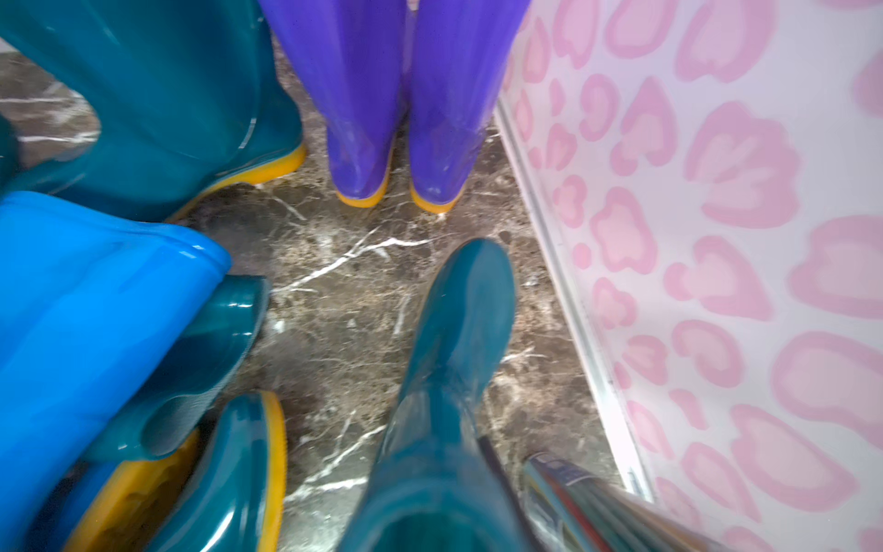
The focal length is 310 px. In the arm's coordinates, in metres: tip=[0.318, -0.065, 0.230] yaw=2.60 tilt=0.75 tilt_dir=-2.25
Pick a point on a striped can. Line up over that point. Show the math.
Striped can: at (573, 492)
Where the gripper would land: (408, 396)
Gap right in the picture ≈ 0.126 m
Gap up in the picture ≈ -0.060 m
Picture right, in the arm's axes = (cos(yaw), sin(yaw)) = (cos(2.60), sin(2.60)) = (-0.857, 0.516)
Picture up, in the arm's axes = (-sin(yaw), cos(yaw)) = (-0.516, -0.857)
Move = gap right · picture right + gap up · picture up = 0.126 · (-0.857, 0.516) + (-0.060) · (-0.516, -0.857) = (-0.077, 0.116) m
New position = tip + move = (0.318, -0.065) + (-0.077, 0.116) = (0.241, 0.051) m
Distance to move = √((-0.077)² + 0.116²) = 0.139 m
Already lined up (within 0.02 m)? 0.139 ≥ 0.02, so no
